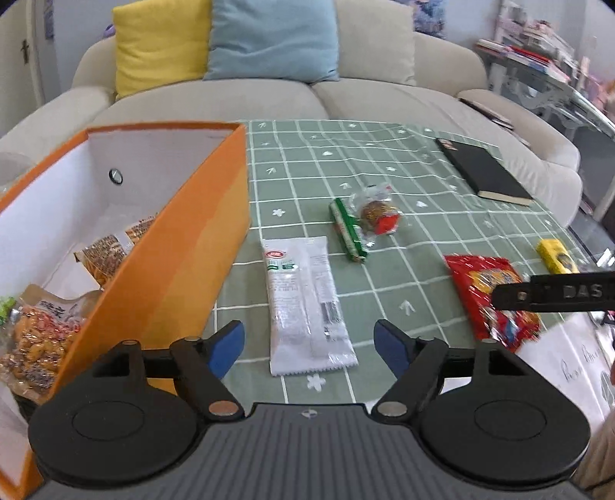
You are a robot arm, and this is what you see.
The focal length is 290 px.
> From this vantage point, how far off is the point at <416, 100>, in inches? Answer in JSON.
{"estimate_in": 29.1}
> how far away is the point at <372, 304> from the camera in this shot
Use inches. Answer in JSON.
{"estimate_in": 9.9}
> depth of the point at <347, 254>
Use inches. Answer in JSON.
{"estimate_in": 11.5}
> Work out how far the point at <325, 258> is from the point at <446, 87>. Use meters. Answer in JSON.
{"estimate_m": 1.282}
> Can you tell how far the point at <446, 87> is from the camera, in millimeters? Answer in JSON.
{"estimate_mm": 1062}
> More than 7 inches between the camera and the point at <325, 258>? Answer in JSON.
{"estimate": true}
